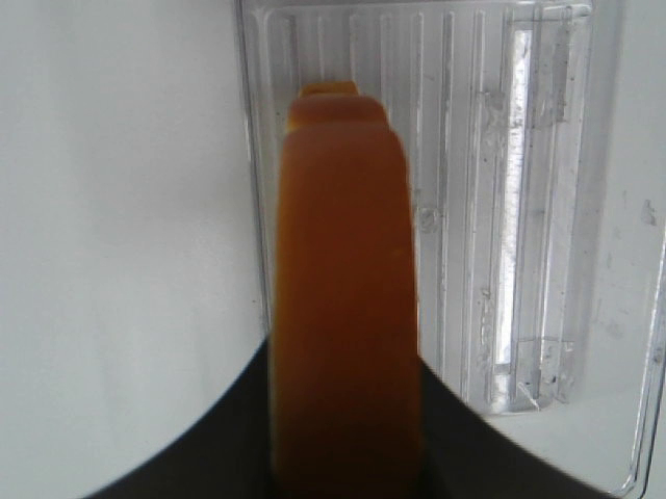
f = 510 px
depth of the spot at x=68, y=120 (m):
0.175
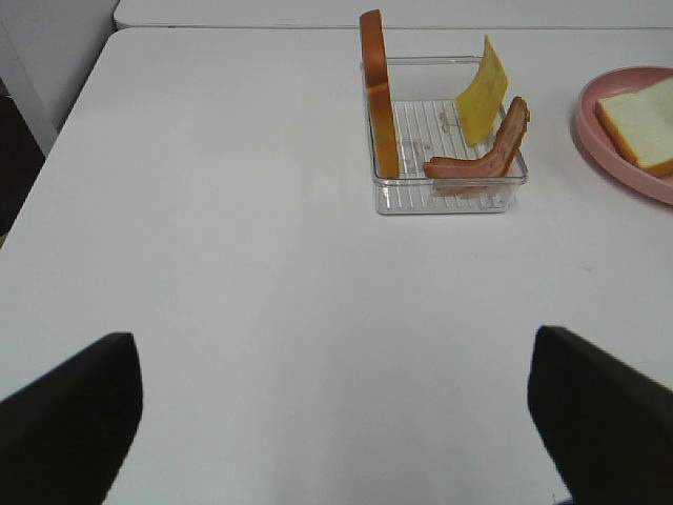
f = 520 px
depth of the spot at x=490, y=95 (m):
0.523
